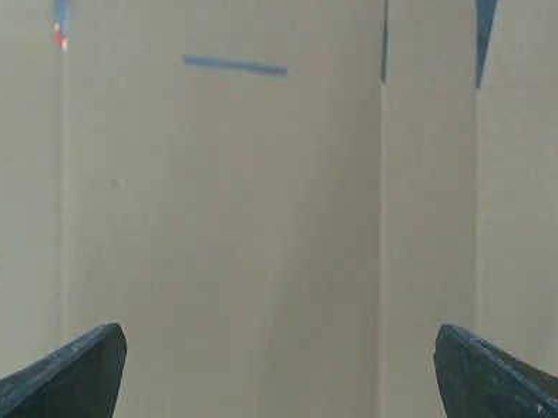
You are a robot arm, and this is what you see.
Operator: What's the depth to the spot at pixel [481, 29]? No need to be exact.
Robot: roughly 18 in
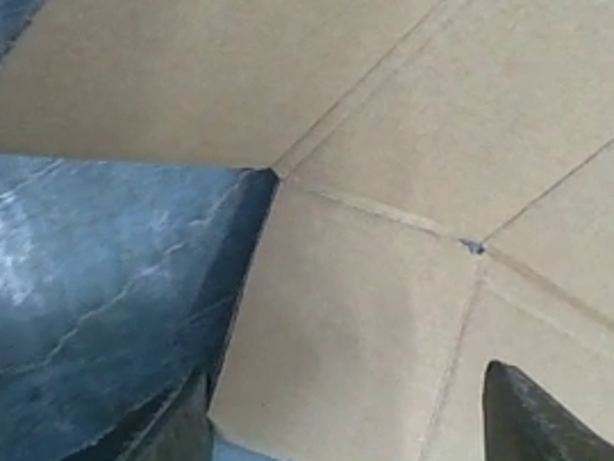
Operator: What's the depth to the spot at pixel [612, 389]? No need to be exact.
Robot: roughly 8 in
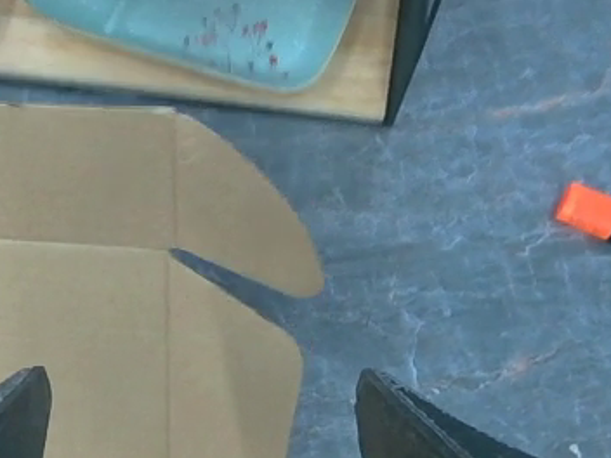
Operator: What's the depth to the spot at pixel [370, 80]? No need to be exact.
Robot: roughly 18 in
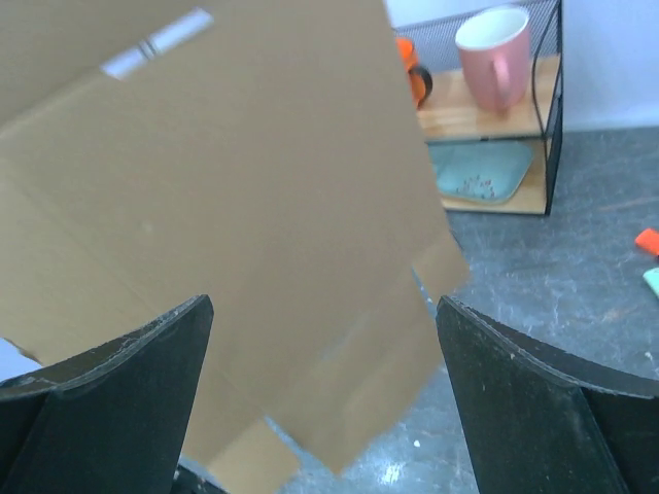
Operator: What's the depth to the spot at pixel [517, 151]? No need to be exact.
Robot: roughly 25 in
